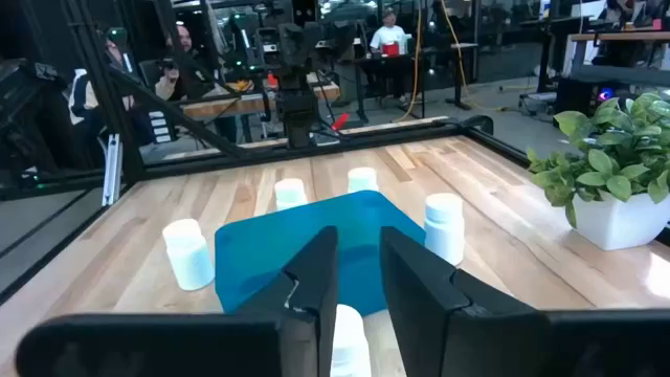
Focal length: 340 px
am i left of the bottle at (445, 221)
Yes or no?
Yes.
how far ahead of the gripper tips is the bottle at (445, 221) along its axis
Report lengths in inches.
~8 inches.
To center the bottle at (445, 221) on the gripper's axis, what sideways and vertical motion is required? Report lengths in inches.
4 inches right, then 4 inches down.
